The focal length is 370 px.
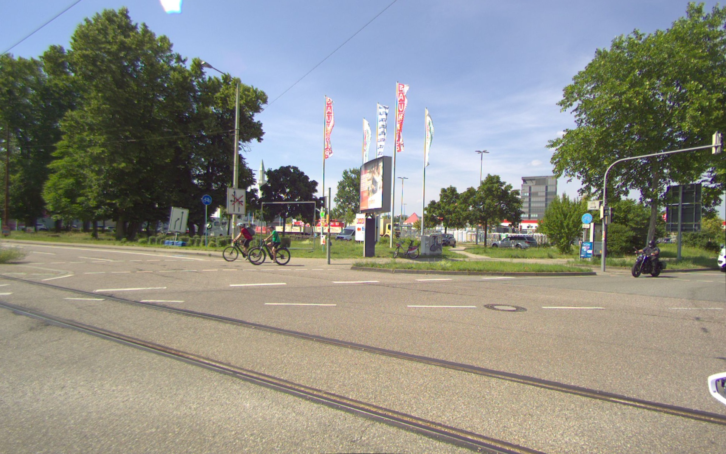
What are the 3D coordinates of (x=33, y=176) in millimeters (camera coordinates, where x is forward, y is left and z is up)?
(44820, 40035, 6120)

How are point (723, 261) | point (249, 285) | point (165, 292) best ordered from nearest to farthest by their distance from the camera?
point (165, 292)
point (249, 285)
point (723, 261)

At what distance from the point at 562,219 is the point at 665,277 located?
49.6ft

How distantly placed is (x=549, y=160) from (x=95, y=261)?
85.0 ft

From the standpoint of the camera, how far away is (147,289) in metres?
8.76

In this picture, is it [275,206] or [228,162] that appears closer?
[228,162]

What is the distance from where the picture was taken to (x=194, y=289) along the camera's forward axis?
28.9 feet

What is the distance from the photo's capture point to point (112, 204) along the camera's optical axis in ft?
120

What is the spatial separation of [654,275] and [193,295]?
17.0 metres

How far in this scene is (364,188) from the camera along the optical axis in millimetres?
21855

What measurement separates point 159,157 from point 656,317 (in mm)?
39595

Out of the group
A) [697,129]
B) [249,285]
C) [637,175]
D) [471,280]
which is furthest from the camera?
[637,175]

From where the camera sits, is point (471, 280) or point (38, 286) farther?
point (471, 280)

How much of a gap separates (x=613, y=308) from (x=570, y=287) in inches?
126

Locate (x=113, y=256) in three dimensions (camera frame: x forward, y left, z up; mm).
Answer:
(17125, 11613, -1182)

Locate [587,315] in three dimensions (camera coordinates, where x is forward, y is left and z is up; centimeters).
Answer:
(717, -427, -158)

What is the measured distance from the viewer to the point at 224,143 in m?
39.7

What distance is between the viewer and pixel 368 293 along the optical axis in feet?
29.5

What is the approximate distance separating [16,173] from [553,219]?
59.1 m

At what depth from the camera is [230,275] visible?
11.6 metres

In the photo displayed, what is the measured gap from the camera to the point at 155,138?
3539 centimetres

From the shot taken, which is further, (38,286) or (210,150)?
(210,150)

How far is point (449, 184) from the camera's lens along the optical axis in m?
51.6
